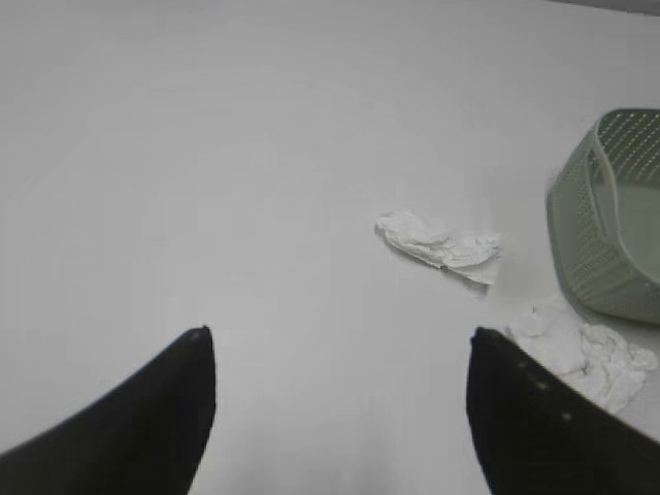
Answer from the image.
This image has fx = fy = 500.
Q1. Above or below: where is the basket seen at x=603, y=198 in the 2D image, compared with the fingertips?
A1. Above

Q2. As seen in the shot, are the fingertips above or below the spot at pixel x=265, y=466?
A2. Above

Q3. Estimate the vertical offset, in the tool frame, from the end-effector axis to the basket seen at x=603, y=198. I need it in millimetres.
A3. 39 millimetres down

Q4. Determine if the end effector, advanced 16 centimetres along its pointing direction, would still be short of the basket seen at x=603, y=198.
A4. Yes

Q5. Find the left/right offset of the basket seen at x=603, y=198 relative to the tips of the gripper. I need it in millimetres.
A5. 202 millimetres right

